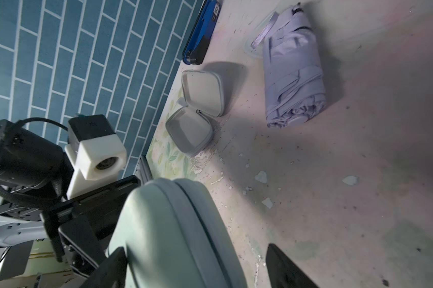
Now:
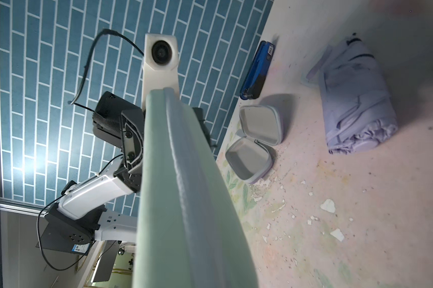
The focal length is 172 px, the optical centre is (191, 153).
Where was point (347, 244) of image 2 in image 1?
[274, 210]
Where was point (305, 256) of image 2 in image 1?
[239, 223]
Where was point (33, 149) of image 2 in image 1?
out of view
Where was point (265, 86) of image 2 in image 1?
[209, 51]
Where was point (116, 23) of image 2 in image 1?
out of view
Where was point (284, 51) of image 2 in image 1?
[230, 13]
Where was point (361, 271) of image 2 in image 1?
[283, 233]
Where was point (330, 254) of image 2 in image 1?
[260, 220]
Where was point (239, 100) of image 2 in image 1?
[181, 64]
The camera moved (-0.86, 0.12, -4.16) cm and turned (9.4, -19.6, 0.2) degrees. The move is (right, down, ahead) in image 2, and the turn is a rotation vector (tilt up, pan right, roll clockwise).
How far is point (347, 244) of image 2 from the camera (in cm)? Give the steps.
Match in image 1: (274, 210)
Lens distortion: small, but non-square pixels can throw off triangulation
Depth ≈ 20.6 cm
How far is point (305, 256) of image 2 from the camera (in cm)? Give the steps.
Match in image 1: (239, 223)
Lens distortion: small, but non-square pixels can throw off triangulation
Depth ≈ 25.2 cm
